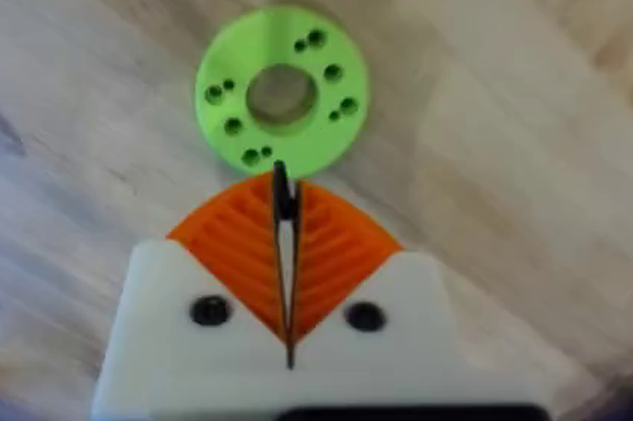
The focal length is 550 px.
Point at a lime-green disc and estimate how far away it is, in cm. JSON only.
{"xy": [281, 36], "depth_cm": 26.6}
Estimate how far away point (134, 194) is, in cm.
31.6
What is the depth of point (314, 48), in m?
0.270
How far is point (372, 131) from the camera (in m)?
0.310
